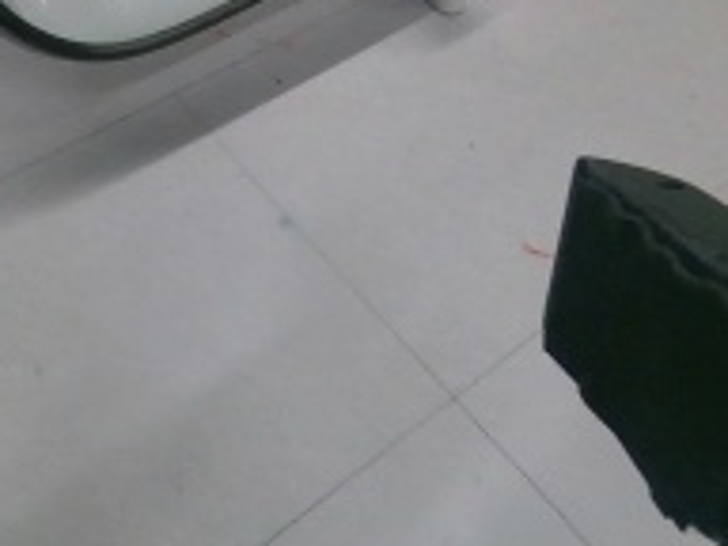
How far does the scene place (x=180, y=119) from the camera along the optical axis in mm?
183

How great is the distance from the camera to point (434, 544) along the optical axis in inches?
5.75

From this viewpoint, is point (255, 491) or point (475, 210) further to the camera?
point (475, 210)

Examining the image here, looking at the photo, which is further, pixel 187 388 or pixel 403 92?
pixel 403 92

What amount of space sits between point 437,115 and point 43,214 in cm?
9.4

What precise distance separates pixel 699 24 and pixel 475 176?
90mm

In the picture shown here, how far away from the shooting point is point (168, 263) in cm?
16.3

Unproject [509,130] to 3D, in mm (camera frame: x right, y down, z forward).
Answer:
(33, -33, 203)

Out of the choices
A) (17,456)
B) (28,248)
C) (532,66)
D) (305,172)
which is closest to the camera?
(17,456)

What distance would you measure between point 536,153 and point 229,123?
0.235ft

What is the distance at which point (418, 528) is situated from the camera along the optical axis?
0.147 meters

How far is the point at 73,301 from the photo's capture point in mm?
154

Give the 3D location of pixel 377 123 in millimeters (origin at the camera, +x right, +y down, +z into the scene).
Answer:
(2, -35, 196)

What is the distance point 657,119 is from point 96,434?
0.154 meters

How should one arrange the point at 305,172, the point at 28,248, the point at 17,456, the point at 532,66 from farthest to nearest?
the point at 532,66 > the point at 305,172 > the point at 28,248 > the point at 17,456

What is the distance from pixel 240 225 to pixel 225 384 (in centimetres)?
3.7

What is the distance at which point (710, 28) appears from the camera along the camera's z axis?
0.239m

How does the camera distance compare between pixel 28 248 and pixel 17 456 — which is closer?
pixel 17 456

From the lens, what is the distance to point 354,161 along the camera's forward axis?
18.8cm

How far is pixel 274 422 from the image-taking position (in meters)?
0.151

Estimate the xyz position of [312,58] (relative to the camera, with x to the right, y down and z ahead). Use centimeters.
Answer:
(-1.3, -5.2, 20.2)

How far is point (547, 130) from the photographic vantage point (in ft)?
0.675
